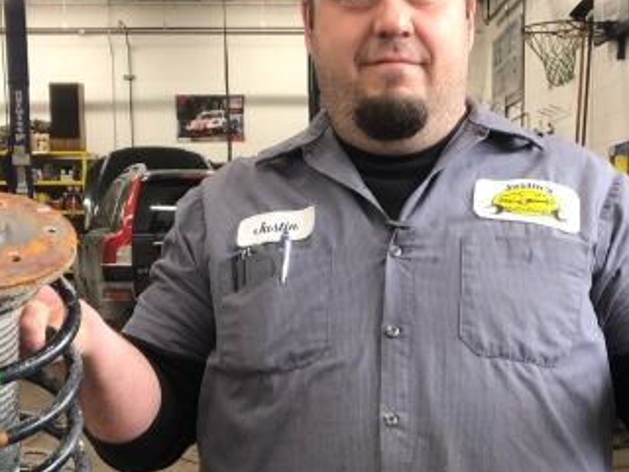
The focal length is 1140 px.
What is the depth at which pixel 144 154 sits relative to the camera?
42.2 ft

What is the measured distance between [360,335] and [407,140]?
27 centimetres

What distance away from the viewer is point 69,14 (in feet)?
54.2

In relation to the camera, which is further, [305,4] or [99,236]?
[99,236]

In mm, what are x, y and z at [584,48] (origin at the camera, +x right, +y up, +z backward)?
(2036, 1400, -8682)

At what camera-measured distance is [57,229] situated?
1203 mm

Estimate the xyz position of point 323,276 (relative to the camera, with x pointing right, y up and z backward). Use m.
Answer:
(0.01, -0.05, -1.42)

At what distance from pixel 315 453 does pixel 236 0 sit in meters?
15.6

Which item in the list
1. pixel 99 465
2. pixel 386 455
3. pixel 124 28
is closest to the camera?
pixel 386 455

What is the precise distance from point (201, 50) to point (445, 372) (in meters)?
15.5

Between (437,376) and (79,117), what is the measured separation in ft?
50.0

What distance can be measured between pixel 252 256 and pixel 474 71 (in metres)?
13.4

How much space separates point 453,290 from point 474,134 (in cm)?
24

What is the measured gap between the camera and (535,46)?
1035 centimetres

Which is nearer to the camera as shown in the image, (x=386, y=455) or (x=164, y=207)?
(x=386, y=455)

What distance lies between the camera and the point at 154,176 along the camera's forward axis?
9.12 metres

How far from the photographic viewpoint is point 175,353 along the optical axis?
1533 millimetres

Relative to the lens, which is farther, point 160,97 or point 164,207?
point 160,97

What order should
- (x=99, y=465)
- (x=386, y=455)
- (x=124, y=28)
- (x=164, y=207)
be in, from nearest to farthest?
(x=386, y=455) < (x=99, y=465) < (x=164, y=207) < (x=124, y=28)

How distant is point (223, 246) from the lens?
4.93ft

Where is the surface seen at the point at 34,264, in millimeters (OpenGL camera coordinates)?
(-270, -29, -1127)

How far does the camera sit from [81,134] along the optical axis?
52.8 feet

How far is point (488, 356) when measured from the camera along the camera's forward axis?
1.35 m
